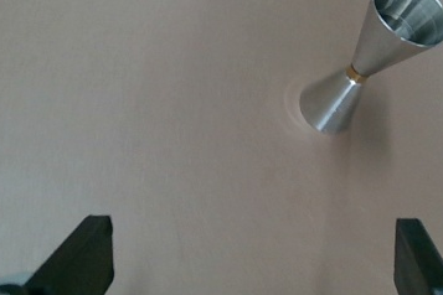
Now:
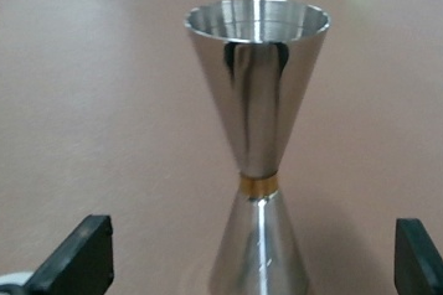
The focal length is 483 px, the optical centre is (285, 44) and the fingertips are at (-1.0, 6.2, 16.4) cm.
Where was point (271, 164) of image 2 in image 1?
[368, 72]
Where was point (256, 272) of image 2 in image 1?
[328, 108]
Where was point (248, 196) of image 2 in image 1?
[348, 75]
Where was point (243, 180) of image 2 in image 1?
[350, 67]
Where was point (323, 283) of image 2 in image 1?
[358, 125]
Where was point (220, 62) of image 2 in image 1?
[372, 18]
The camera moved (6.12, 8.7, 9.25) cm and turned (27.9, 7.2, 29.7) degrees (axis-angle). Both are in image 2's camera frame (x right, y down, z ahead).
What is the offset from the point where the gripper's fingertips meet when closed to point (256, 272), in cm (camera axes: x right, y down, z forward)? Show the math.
In image 1: (328, 108)
Lens distortion: small
Corrected for the turn = (328, 108) rotated by (-27.9, -7.2, -29.7) degrees = (370, 351)
Parallax in x = 370 - 256 = 114 px
Pixels from centre = 370 - 285 = 85 px
Depth = (focal length · move right - pixels from centre · move ahead) / parallax = (483 · 6.12 - 85 · 9.25) / 114 = (2955.96 - 786.25) / 114 = 2169.71 / 114 = 19.0 cm
Right of the camera = (x - centre x) · depth / focal length = (256 - 285) · 19.0 / 483 = -1.1 cm
Down from the camera = (y - centre y) · depth / focal length = (272 - 44) · 19.0 / 483 = 9.0 cm
Offset = (right, down, depth) - fingertips = (-1.1, 9.0, 19.0) - (-1.0, 6.2, 16.4) = (-0.1, 2.8, 2.6) cm
Would closing now pinch that exact spot? no
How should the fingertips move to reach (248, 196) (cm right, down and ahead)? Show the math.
In image 1: (348, 75)
Lens distortion: small
Corrected for the turn = (348, 75) rotated by (-27.9, -7.2, -29.7) degrees = (367, 300)
Parallax in x = 367 - 248 = 119 px
Pixels from centre = 367 - 285 = 82 px
Depth = (focal length · move right - pixels from centre · move ahead) / parallax = (483 · 6.12 - 82 · 9.25) / 119 = (2955.96 - 758.5) / 119 = 2197.46 / 119 = 18.5 cm
Right of the camera = (x - centre x) · depth / focal length = (248 - 285) · 18.5 / 483 = -1.4 cm
Down from the camera = (y - centre y) · depth / focal length = (196 - 44) · 18.5 / 483 = 5.8 cm
Offset = (right, down, depth) - fingertips = (-1.4, 5.8, 18.5) - (-1.0, 6.2, 16.4) = (-0.4, -0.4, 2.1) cm
Would closing now pinch that exact spot? no
